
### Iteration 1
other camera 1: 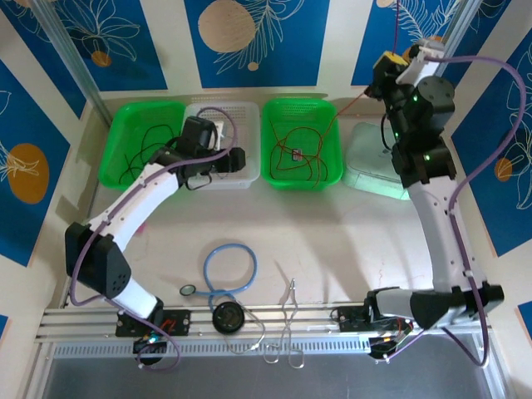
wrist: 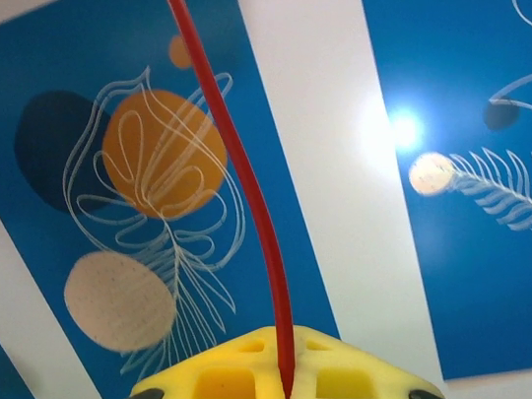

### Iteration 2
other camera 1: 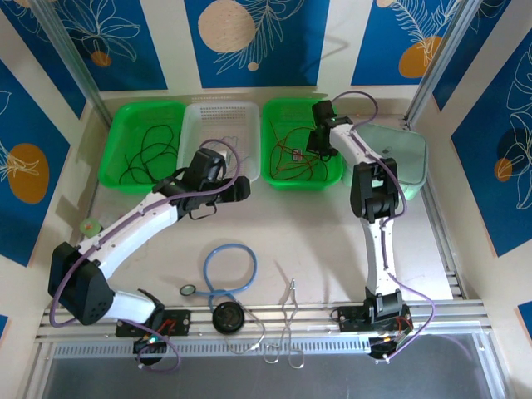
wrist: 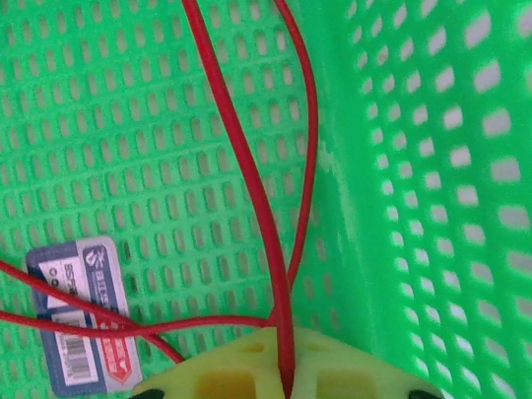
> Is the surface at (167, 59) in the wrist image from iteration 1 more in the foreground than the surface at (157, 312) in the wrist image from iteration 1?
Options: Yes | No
Yes
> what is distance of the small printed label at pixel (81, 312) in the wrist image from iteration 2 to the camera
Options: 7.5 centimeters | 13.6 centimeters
13.6 centimeters
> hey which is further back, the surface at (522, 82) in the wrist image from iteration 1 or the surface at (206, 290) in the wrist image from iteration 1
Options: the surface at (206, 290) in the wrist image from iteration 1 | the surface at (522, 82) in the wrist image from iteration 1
the surface at (206, 290) in the wrist image from iteration 1
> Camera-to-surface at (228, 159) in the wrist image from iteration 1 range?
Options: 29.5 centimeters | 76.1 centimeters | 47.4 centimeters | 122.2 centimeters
47.4 centimeters
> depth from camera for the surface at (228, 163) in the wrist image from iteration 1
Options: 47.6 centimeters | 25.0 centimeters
47.6 centimeters
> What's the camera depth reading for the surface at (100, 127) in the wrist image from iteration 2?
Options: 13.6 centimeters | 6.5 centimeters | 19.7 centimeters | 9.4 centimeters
13.6 centimeters
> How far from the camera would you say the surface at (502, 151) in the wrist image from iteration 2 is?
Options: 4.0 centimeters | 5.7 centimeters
5.7 centimeters
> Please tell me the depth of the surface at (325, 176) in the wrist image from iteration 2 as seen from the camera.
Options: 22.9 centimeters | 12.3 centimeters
12.3 centimeters
